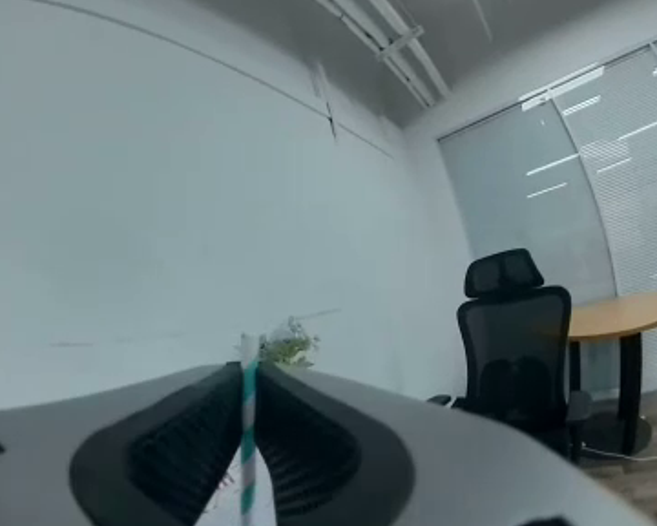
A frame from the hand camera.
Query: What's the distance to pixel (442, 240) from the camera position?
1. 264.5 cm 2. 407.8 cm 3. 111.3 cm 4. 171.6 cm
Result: 1
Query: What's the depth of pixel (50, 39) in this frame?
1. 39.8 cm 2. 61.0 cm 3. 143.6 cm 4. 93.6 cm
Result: 1
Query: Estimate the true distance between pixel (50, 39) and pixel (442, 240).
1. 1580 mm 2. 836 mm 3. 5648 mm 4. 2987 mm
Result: 4
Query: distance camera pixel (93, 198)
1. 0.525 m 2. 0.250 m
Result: 1
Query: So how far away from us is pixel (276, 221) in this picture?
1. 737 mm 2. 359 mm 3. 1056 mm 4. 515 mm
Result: 3
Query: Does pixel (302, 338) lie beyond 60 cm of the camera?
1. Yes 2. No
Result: 1
